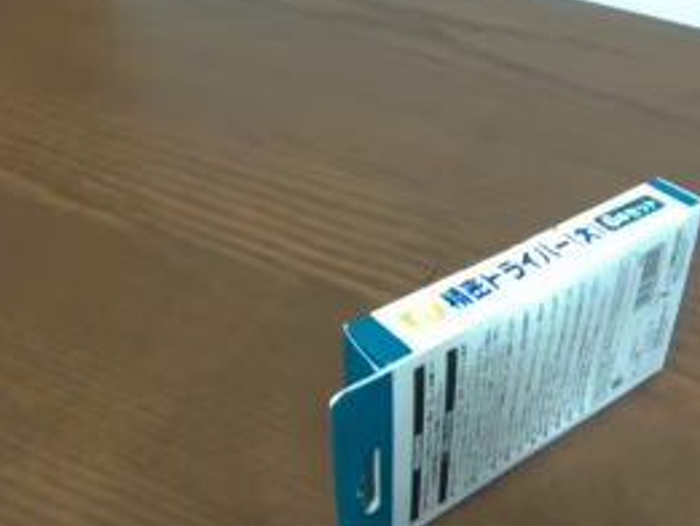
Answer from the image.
As for the spot at (226,242) and the spot at (146,143), the farther away is the spot at (146,143).
In camera coordinates, the spot at (521,409) has a depth of 10.8 inches.
The depth of the spot at (186,497) is 11.2 inches.
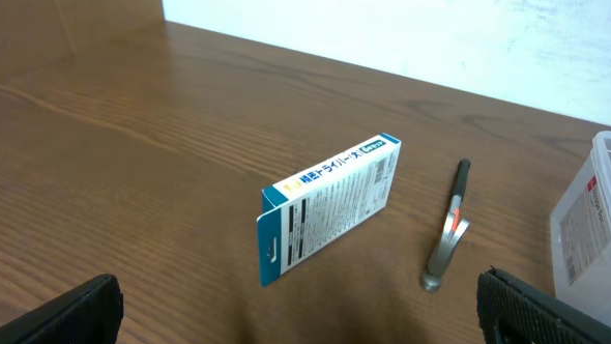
As for the spot at (441,169) and the spot at (228,34), the farther away is the spot at (228,34).
In camera coordinates, the spot at (609,219) has a depth of 8.4 inches.
The depth of the spot at (2,269) is 10.0 inches.
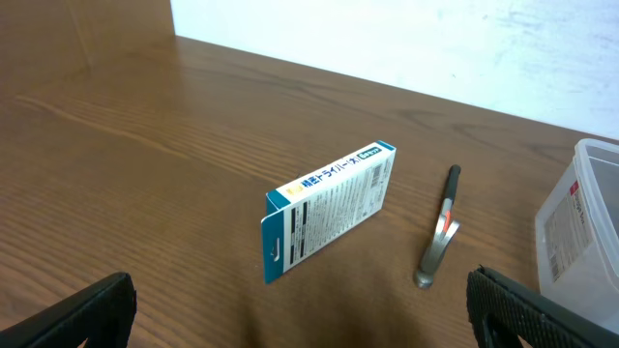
As for the spot at (534,120) and the spot at (79,270), the farther away is the spot at (534,120).
In camera coordinates, the spot at (212,148) has a depth of 15.5 inches.
The depth of the spot at (169,313) is 9.2 inches.
